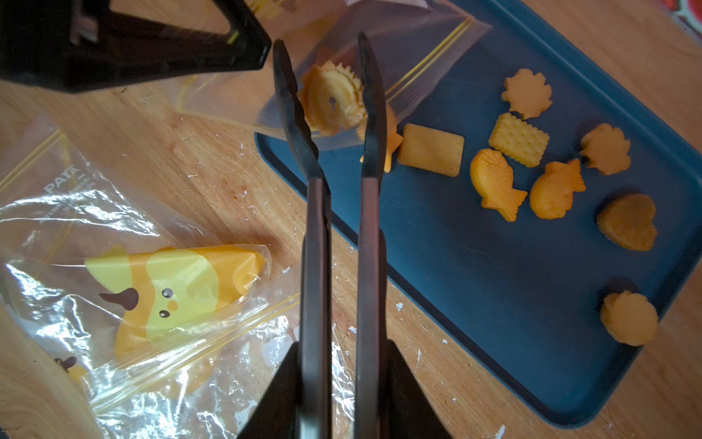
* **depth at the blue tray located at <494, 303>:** 22 cm.
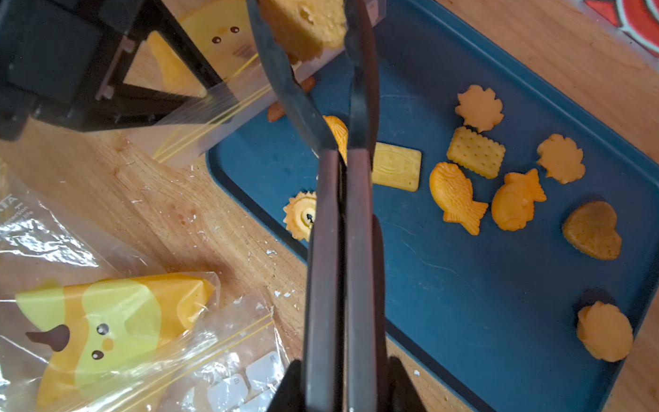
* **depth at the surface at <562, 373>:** 26 cm.
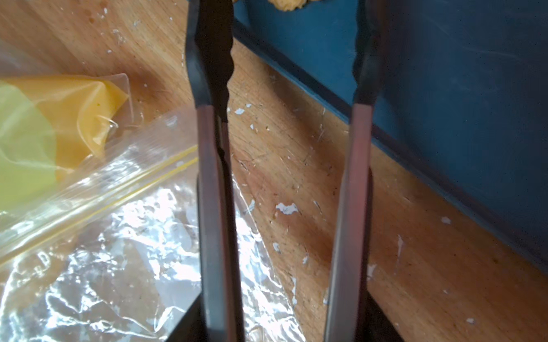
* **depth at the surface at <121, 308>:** 16 cm.
